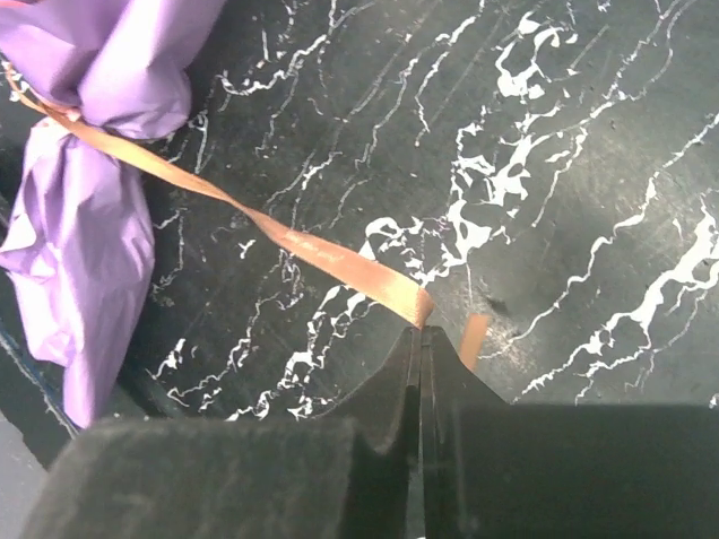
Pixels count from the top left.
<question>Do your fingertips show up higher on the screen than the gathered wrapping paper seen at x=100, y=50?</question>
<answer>No.</answer>
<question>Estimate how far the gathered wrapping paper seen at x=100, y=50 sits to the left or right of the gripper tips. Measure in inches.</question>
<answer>From here, 7.1 in to the left.</answer>
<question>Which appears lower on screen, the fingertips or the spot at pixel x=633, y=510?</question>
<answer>The spot at pixel x=633, y=510 is lower in the photo.</answer>
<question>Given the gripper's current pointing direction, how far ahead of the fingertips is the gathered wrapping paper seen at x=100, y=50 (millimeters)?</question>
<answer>190 mm forward.</answer>
